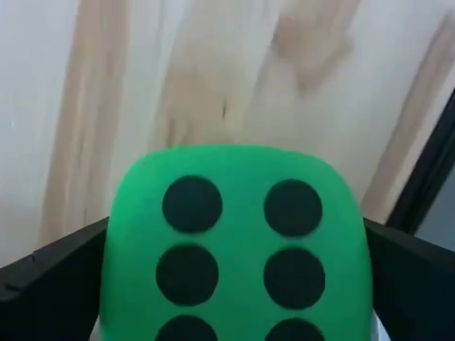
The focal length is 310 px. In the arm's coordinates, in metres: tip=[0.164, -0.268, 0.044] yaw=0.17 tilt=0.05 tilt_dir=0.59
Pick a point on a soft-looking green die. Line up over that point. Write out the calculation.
Soft-looking green die: at (236, 265)
Spot straight below the gripper: (234, 226)
Gap right in the picture ≈ -0.003 m
Gap up in the picture ≈ 0.002 m
Picture right, in the arm's axes = (cos(yaw), sin(yaw)) = (cos(0.17), sin(0.17)) = (0.986, 0.169)
Picture up, in the arm's axes = (-sin(yaw), cos(yaw)) = (-0.169, 0.986)
Move = gap right × picture right + gap up × picture up = -0.003 × (0.986, 0.169) + 0.002 × (-0.169, 0.986) = (-0.003, 0.001) m
Target = tip + move = (0.164, -0.268) + (-0.003, 0.001) = (0.161, -0.267) m
Distance to move = √((-0.003)² + 0.001²) = 0.003 m
Already lined up (within 0.02 m)? 0.003 < 0.02, so yes
